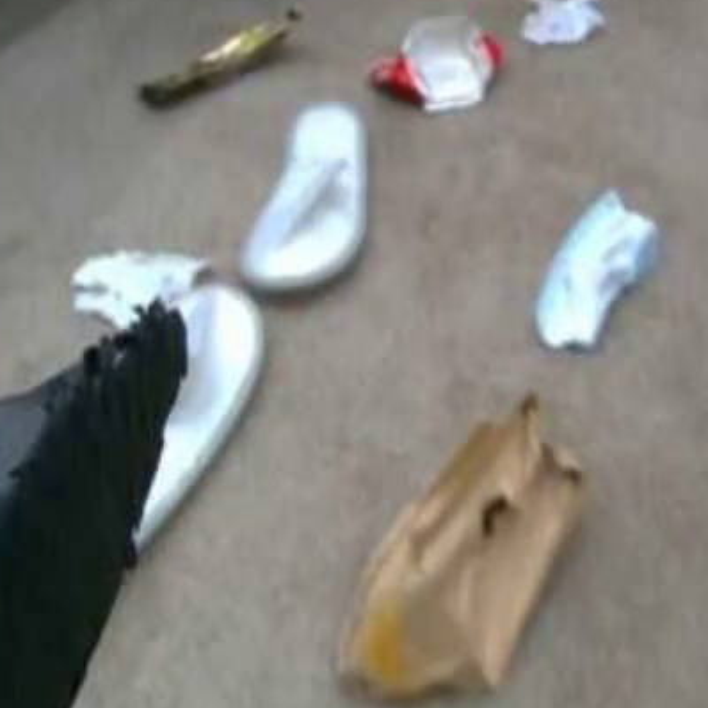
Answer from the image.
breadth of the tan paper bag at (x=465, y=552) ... 9.9 cm
